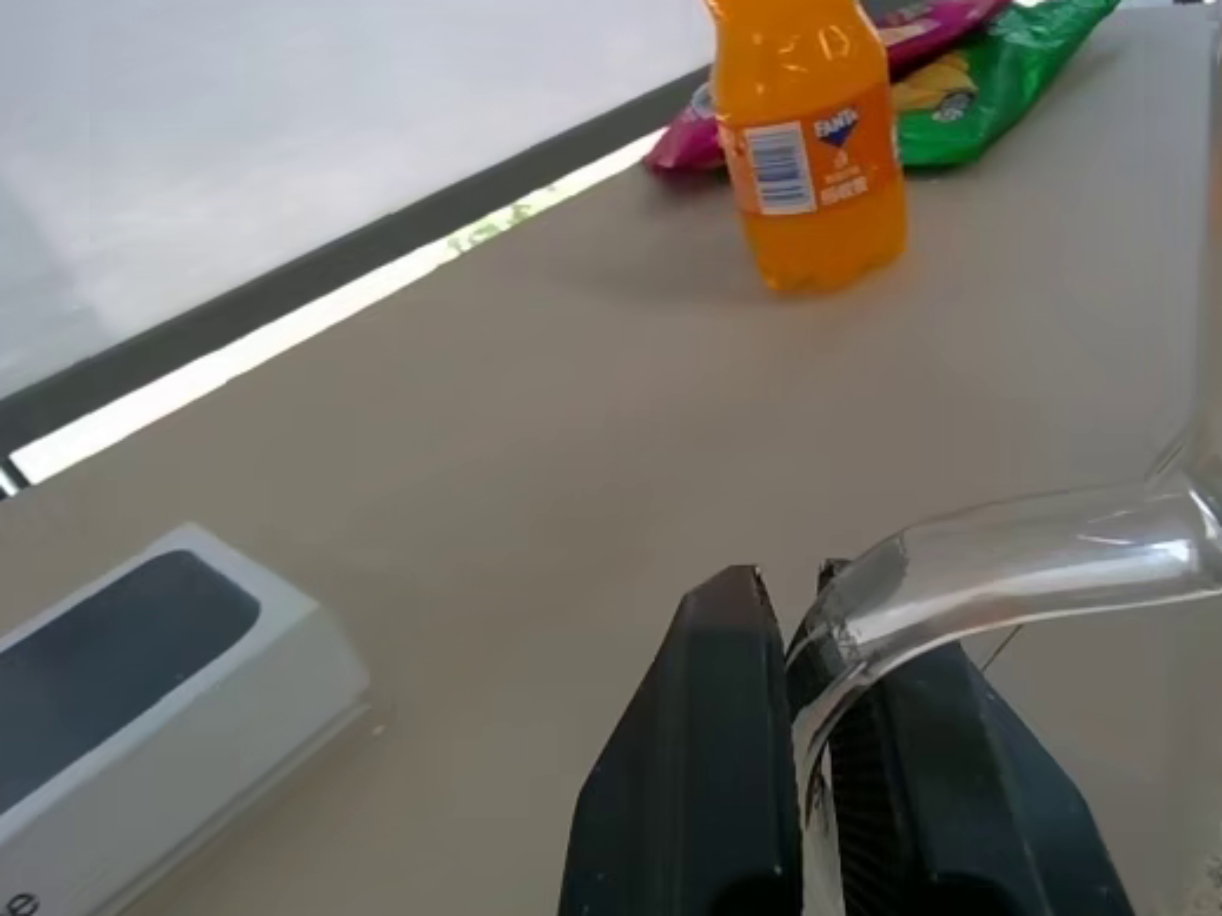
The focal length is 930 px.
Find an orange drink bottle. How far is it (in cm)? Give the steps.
Position in the image: (806, 123)
Edges: (719, 126), (890, 97)
Apparent size = √((890 - 719)² + (126 - 97)²) = 173 px
Real size ≈ 6.5 cm
Depth = focal length × real size / apparent size = 930 × 6.5 / 173 = 34.9 cm
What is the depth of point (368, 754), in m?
0.233
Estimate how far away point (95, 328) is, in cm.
56.8
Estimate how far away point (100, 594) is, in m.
0.245
